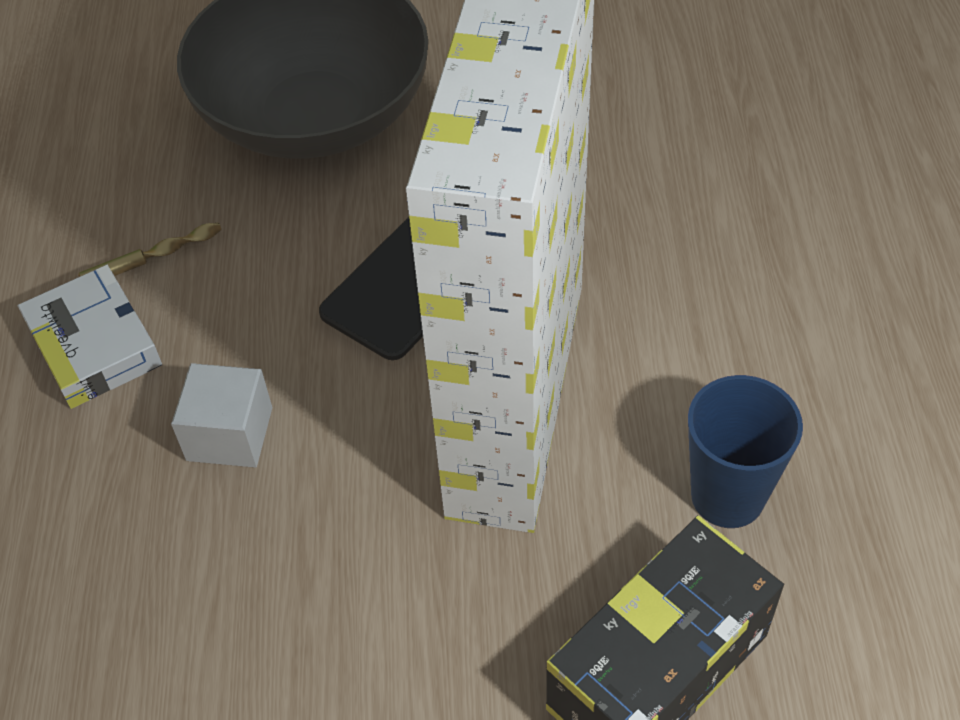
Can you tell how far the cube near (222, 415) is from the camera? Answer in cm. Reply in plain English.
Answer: The depth at the cube near (222, 415) is 86.1 centimetres.
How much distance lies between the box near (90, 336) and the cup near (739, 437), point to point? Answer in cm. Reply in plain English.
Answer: The straight-line distance between the box near (90, 336) and the cup near (739, 437) is 45.4 centimetres.
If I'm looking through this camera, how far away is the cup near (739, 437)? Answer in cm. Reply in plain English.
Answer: In camera coordinates, the cup near (739, 437) has a depth of 85.4 centimetres.
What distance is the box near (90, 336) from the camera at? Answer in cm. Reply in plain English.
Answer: The box near (90, 336) has a depth from the camera of 93.3 centimetres.
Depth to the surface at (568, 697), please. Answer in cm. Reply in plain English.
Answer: The distance between the lens and the surface at (568, 697) is 74.0 centimetres.
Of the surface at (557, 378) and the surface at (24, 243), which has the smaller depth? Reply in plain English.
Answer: For the surface at (557, 378) versus the surface at (24, 243), closer to the camera is the surface at (557, 378).
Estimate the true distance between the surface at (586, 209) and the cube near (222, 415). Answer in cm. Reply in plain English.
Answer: The surface at (586, 209) and the cube near (222, 415) sit about 33.3 centimetres from each other.
